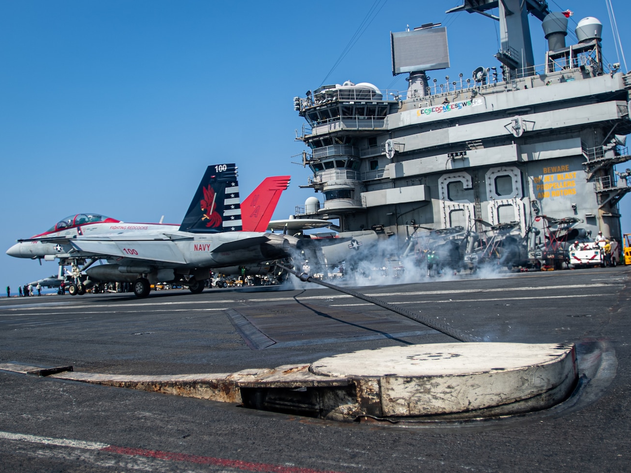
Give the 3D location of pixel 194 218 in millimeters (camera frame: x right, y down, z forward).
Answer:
(-6065, -877, 24418)

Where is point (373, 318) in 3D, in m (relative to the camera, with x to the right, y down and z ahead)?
(1.17, 1.66, 9.76)

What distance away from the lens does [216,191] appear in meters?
24.1

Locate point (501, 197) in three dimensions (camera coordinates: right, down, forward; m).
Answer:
(16.31, -3.46, 41.89)

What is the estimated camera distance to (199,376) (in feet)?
15.2

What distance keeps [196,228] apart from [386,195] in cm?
2535

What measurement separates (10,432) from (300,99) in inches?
1912

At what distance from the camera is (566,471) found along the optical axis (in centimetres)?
244

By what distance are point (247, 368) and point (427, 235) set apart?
37.0m

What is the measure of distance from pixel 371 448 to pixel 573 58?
48.4 m

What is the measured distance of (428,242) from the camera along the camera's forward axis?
38.0 metres

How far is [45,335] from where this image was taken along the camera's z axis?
10384 millimetres

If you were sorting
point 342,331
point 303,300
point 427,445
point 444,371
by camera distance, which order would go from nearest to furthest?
point 427,445 < point 444,371 < point 342,331 < point 303,300

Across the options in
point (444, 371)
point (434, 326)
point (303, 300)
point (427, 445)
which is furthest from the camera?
point (303, 300)

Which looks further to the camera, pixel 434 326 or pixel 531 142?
pixel 531 142

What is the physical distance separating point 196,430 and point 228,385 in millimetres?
859

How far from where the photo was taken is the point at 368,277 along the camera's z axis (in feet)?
105

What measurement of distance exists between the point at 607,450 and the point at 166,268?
24406mm

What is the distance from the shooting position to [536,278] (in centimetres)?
2047

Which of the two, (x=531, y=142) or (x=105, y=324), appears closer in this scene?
(x=105, y=324)

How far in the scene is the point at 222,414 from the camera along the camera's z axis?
374cm

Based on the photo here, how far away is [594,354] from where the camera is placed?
5.21 m

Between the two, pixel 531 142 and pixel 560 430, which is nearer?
pixel 560 430
